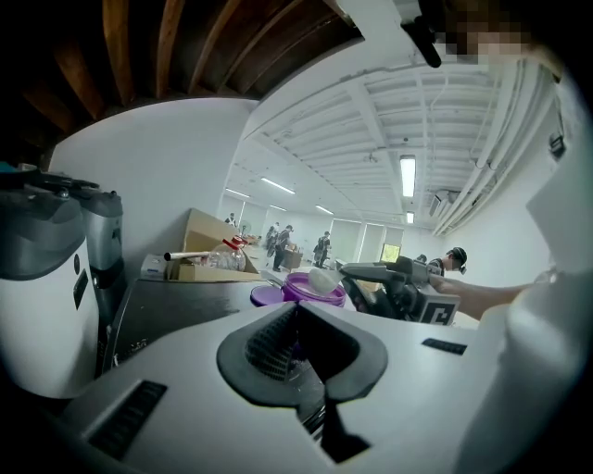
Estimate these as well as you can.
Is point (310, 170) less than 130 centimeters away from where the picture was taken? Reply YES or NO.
NO

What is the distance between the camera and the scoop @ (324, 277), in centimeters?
approximately 20 centimeters

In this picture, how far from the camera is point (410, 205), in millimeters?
approximately 3052 millimeters

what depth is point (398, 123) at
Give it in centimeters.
approximately 116 centimeters

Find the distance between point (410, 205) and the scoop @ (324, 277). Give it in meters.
approximately 4.18 meters

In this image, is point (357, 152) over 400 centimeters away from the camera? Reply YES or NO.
NO

